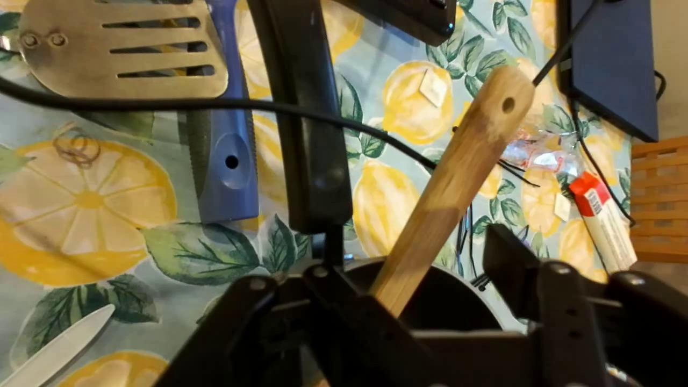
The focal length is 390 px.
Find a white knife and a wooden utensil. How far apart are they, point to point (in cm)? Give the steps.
White knife: pixel (63, 348), depth: about 18.0 cm
Wooden utensil: pixel (402, 278), depth: about 17.5 cm
Gap across the image: about 15.8 cm
Depth gap = 18.0 - 17.5 = 0.5 cm
Straight-line distance = sqrt(gap across the image^2 + depth gap^2) = sqrt(15.8^2 + 0.5^2) = 15.8 cm
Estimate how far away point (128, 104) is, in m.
0.195
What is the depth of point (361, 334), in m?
0.088
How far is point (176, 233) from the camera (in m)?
0.213
